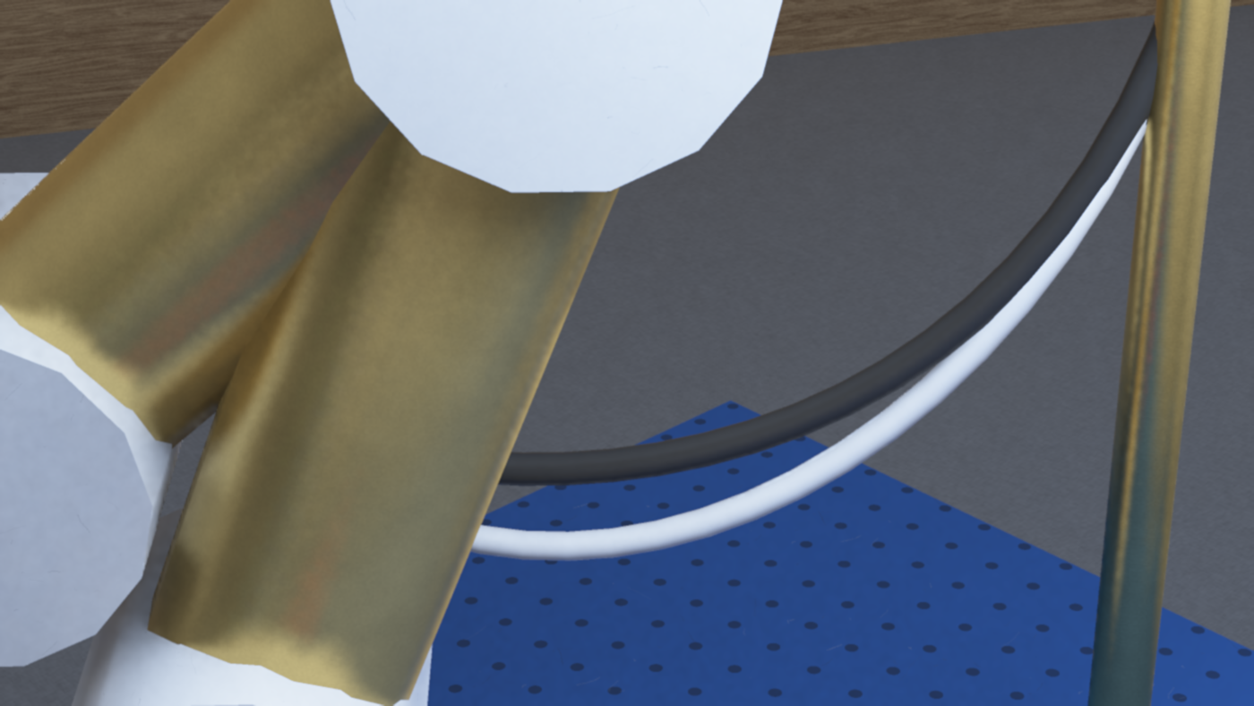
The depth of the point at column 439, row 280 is 22.9 in.
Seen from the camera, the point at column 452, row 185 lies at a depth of 22.5 in.
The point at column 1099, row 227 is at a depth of 128.1 in.
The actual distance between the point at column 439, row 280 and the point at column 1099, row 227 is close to 109.2 in.
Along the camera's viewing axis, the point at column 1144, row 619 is 32.5 in out.
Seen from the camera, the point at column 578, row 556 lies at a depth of 33.9 in.
